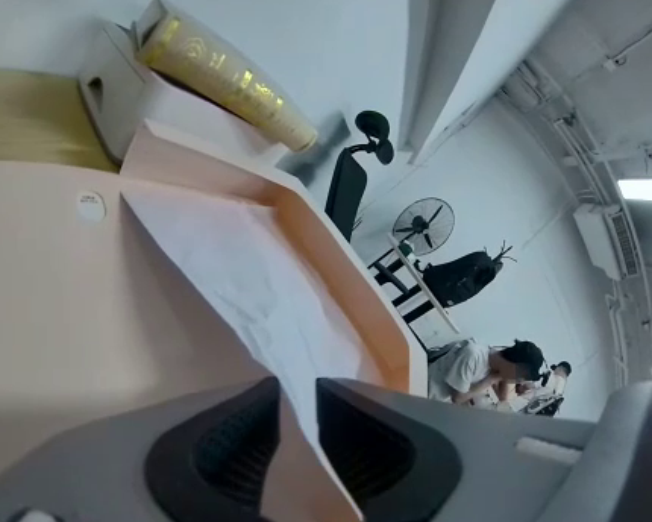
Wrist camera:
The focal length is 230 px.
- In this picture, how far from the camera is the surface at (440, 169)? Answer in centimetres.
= 282.2
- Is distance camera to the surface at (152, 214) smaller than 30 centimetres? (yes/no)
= Yes.
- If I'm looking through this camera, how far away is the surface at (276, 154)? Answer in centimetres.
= 33.2
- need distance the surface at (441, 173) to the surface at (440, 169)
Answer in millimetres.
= 63
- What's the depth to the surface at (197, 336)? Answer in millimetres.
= 136
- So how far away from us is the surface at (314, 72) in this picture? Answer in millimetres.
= 514
